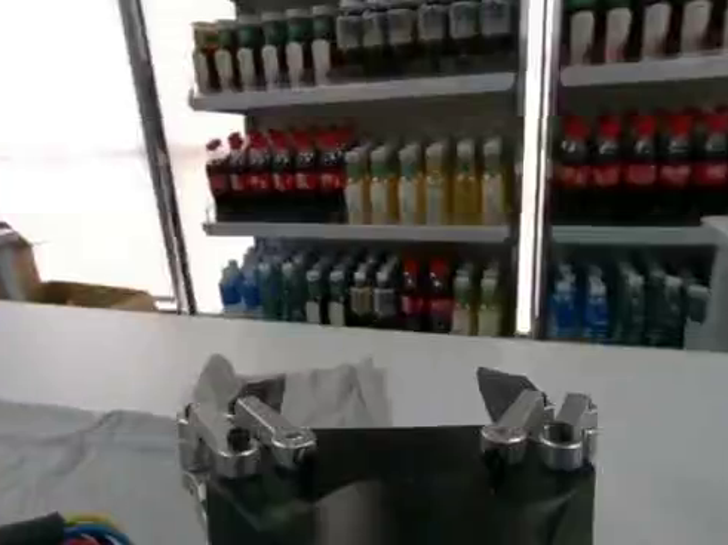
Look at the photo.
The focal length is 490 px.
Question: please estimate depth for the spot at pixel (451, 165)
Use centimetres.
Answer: 125.4 cm

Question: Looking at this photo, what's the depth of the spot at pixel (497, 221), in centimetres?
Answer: 122.3 cm

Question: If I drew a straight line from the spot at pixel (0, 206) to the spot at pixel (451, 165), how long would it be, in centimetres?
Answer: 261.1 cm

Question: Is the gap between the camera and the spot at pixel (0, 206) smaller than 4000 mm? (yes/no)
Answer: Yes

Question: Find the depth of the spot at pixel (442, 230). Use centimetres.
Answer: 125.0 cm

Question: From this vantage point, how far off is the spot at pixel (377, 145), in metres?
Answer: 1.379 m

